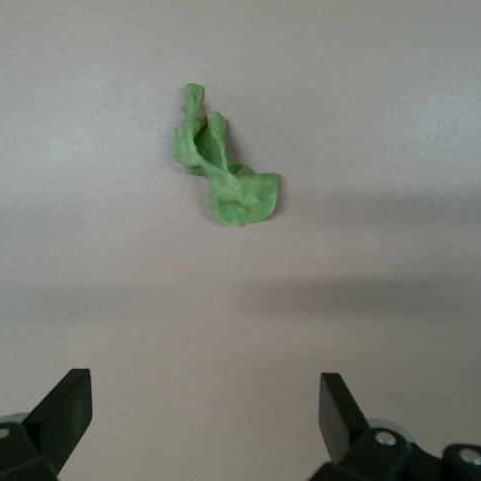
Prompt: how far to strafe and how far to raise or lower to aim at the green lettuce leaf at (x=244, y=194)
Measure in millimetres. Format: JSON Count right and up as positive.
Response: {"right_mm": 21, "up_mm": 89}

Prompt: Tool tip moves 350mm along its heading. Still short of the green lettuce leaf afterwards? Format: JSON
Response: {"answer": false}

